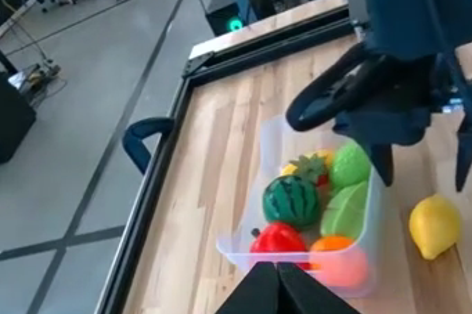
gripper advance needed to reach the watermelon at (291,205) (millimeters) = 330
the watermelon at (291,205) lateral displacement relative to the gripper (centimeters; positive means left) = -3.9
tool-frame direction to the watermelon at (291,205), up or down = down
